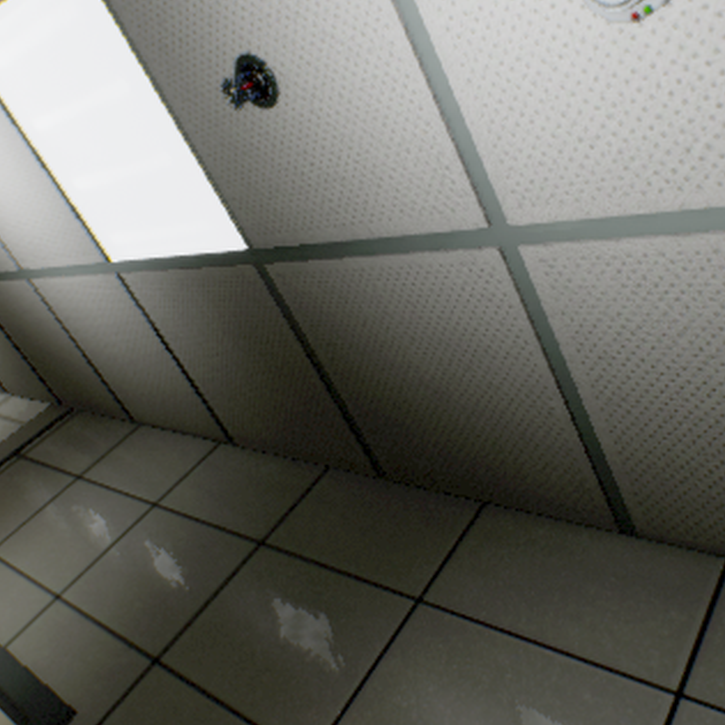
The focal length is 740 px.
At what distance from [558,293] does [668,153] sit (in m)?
0.47

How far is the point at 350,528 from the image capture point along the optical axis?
2718mm

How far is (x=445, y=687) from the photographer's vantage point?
202 cm

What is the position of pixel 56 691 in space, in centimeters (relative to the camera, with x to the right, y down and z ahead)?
(-100, 108, 280)

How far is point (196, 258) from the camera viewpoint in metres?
2.66

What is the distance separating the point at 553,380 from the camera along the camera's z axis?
1836mm

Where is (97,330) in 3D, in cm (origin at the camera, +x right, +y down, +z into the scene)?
(-124, -18, 374)

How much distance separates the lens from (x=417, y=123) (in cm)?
156

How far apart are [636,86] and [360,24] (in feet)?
2.01

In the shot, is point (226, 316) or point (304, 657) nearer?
point (304, 657)

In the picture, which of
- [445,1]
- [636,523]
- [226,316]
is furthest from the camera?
[226,316]

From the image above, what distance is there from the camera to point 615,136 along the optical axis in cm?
127

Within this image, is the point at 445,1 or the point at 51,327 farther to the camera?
the point at 51,327

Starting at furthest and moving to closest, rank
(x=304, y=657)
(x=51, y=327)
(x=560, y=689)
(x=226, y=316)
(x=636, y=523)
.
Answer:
(x=51, y=327) → (x=226, y=316) → (x=304, y=657) → (x=636, y=523) → (x=560, y=689)

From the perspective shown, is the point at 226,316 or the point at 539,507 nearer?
the point at 539,507

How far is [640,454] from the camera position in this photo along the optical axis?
181cm

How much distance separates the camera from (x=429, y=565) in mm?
2388

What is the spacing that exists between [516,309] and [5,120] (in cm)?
220

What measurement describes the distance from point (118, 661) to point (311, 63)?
2.12 metres

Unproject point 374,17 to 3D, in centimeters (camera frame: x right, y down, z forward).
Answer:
(3, -71, 145)

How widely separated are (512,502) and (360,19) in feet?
4.99

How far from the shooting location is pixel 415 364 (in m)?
2.19

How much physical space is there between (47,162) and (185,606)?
1709 millimetres
